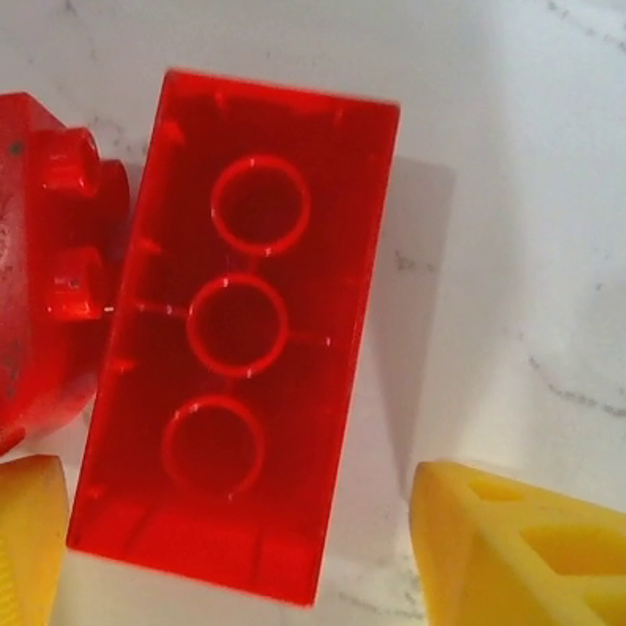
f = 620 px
- Depth estimate for the red lego at (210,467), please.
1: 345 mm
2: 78 mm
3: 165 mm
4: 725 mm
- 2
- What size is the red lego at (210,467) along its longest edge?
1: 170 mm
2: 279 mm
3: 104 mm
4: 63 mm
- 4
- will need to grip the red lego at (210,467), how wide is it
1: 17 mm
2: 31 mm
- 2
